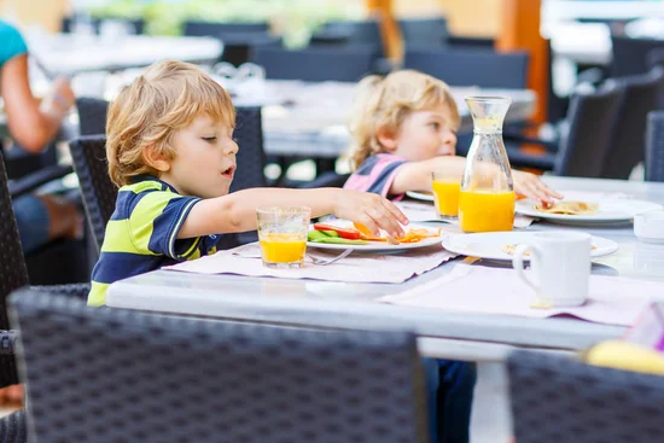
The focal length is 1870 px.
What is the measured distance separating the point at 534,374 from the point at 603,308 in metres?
0.76

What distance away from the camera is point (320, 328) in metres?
2.10

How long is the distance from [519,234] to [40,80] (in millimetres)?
4352

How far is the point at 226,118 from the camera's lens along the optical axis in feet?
10.2

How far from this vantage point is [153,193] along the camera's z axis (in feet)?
9.32

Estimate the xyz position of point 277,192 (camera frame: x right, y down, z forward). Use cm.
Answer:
(-8, -4, 275)

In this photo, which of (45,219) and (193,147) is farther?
(45,219)

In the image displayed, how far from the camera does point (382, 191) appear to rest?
3513 millimetres

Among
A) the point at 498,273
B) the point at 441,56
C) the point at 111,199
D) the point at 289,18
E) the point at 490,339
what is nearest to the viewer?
the point at 490,339

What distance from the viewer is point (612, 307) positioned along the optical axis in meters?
2.13

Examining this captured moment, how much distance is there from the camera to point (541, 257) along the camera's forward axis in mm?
2141

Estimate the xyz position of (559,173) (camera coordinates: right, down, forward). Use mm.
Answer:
(617, -131, 5066)

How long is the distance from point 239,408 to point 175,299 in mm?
713

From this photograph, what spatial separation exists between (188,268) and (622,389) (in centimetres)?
121

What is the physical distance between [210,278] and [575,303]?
0.50 metres

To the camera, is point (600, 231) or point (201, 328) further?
point (600, 231)

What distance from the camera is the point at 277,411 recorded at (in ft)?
4.90

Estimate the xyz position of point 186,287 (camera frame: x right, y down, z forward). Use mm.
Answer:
(-176, 80, 2261)

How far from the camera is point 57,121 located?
4999 mm

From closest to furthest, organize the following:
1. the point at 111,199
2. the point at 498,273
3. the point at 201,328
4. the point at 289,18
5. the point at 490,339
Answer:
the point at 201,328
the point at 490,339
the point at 498,273
the point at 111,199
the point at 289,18

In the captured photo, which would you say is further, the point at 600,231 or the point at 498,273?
the point at 600,231

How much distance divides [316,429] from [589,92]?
3.71 meters

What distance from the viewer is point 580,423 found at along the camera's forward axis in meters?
1.37
